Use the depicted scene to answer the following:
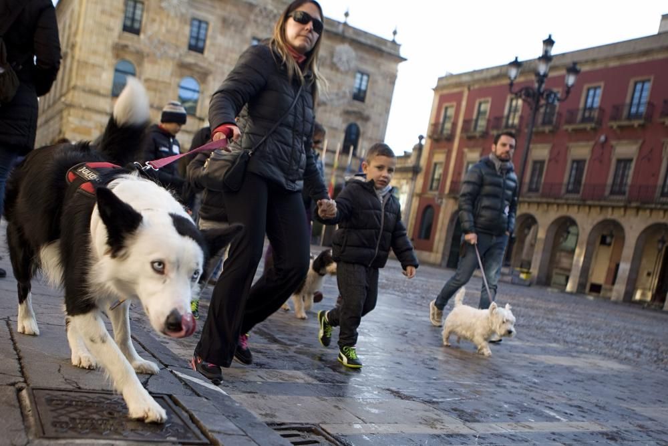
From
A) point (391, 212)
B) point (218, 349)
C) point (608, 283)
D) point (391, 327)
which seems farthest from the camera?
point (608, 283)

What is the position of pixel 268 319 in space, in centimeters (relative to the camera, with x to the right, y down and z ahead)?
(-66, 96, 640)

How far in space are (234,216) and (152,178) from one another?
2.21 ft

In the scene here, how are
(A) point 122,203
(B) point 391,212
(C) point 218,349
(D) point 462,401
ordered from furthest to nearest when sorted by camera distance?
1. (B) point 391,212
2. (D) point 462,401
3. (C) point 218,349
4. (A) point 122,203

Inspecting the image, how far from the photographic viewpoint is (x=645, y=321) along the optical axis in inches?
670

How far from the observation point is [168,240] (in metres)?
2.35

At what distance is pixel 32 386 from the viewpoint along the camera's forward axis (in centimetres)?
255

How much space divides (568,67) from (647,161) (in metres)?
12.1

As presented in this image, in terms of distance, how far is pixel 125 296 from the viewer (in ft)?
8.45

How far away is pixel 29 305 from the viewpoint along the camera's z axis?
3.38 metres

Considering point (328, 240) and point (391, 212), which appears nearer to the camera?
point (391, 212)

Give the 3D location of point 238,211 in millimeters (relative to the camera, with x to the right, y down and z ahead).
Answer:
(-550, -65, 3684)

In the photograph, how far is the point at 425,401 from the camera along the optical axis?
409cm

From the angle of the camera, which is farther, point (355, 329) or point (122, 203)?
point (355, 329)

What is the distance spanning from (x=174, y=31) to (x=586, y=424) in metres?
33.4

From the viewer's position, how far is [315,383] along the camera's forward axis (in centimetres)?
409

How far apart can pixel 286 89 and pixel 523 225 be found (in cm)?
3538

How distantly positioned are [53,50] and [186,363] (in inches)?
88.1

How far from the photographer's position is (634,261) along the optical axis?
30062 millimetres

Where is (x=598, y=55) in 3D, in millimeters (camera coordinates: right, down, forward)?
(13845, -8751, 33625)

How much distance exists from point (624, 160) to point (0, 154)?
32252 mm

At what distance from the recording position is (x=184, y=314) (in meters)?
2.23

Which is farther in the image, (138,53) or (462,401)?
(138,53)
